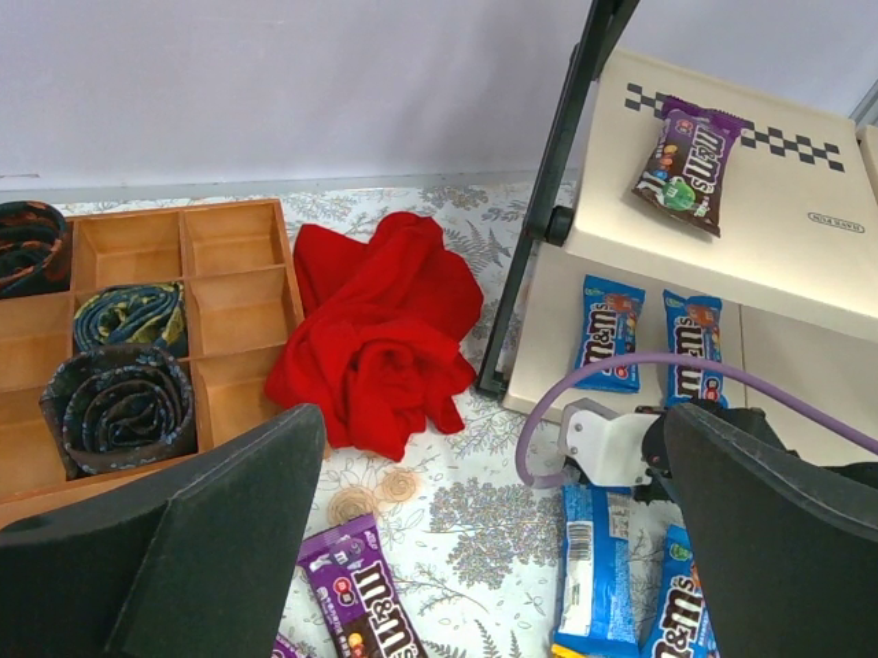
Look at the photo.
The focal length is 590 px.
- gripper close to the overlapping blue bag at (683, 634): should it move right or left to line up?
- Right.
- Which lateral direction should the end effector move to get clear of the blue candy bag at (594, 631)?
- Left.
